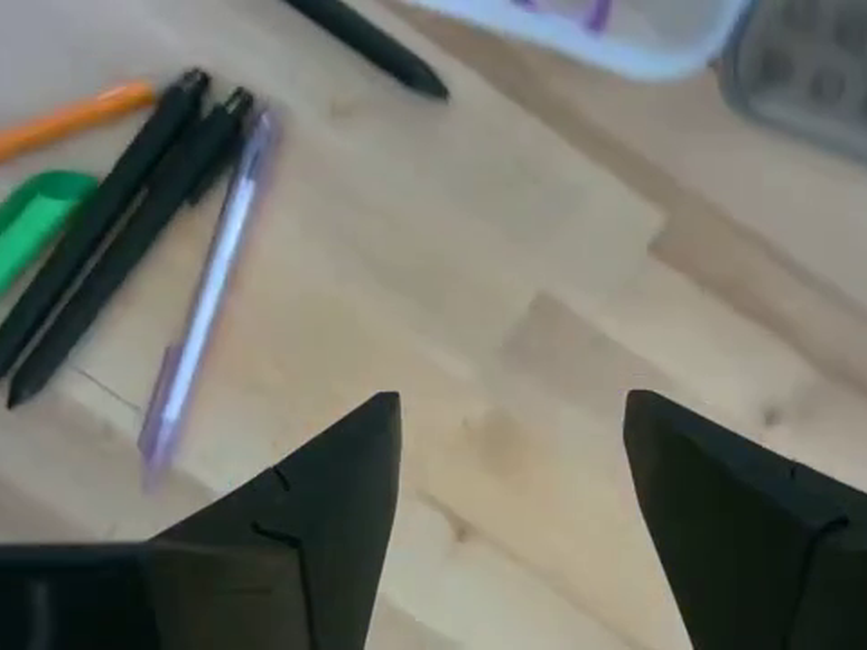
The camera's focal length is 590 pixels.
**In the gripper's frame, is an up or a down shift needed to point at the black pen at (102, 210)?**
up

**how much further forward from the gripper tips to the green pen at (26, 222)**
about 10.1 cm

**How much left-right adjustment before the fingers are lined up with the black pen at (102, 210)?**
left: 13.5 cm

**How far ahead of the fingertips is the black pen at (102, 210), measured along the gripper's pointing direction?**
about 10.1 cm

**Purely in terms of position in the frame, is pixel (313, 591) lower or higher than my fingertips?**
lower

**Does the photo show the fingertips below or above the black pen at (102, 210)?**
below

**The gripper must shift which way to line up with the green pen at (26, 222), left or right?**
left

